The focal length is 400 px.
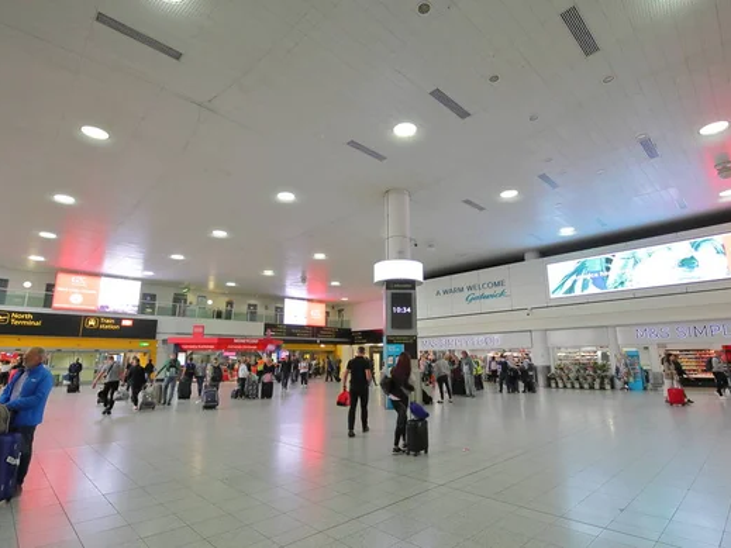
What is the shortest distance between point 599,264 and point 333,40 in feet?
40.9

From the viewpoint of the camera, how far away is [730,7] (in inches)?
175

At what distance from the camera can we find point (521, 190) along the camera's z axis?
957cm

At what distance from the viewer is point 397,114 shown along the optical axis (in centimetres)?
644

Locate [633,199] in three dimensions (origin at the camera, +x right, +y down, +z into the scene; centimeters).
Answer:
(695, -194, 1016)

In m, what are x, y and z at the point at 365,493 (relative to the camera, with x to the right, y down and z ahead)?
(0.00, 2.05, 3.74)

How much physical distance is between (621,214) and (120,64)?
12.3 meters

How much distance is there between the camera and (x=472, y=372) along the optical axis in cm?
1353

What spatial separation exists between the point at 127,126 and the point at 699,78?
29.0ft

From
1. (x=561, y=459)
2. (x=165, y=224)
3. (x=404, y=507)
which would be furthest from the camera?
(x=165, y=224)

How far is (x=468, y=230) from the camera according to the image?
1259 centimetres

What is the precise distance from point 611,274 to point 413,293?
8.77 meters

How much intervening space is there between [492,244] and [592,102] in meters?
8.42

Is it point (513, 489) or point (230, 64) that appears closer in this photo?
point (513, 489)

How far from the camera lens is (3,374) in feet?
55.3

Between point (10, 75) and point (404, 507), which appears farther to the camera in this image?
point (10, 75)

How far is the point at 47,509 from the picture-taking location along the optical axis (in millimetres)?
3481

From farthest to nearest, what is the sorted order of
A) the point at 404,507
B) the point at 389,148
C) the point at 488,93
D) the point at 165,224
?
the point at 165,224
the point at 389,148
the point at 488,93
the point at 404,507

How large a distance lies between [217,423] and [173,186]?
207 inches

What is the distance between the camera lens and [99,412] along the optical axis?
32.0 ft

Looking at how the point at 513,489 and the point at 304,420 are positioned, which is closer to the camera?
the point at 513,489

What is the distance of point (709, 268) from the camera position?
11496 millimetres

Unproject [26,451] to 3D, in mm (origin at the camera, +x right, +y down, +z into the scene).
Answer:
(-3296, 1726, 3978)
